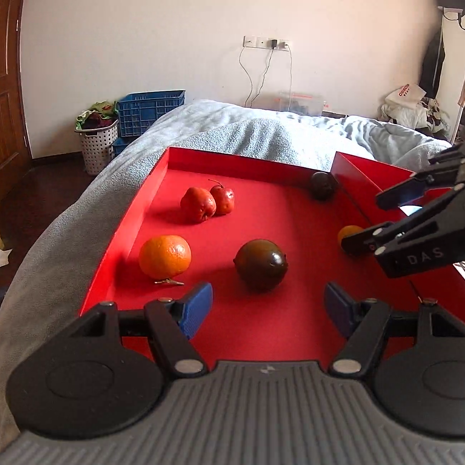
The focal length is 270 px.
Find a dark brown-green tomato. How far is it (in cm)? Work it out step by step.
Pixel: (262, 265)
Opposite edges: (244, 245), (278, 284)
Apparent span = sqrt((278 - 244)^2 + (284 - 245)^2) = 52 px
Physical span ≈ 4.0 cm
Distance = focal length * physical span / apparent span = 270 * 4.0 / 52 = 20.8 cm
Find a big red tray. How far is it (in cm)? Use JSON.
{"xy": [283, 323], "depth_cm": 18.6}
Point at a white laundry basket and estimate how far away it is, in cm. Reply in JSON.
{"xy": [97, 142], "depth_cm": 143.1}
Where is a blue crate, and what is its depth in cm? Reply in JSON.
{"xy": [138, 110], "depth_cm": 149.2}
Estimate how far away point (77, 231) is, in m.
0.297
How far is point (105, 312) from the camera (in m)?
0.081
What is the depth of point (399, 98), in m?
1.978
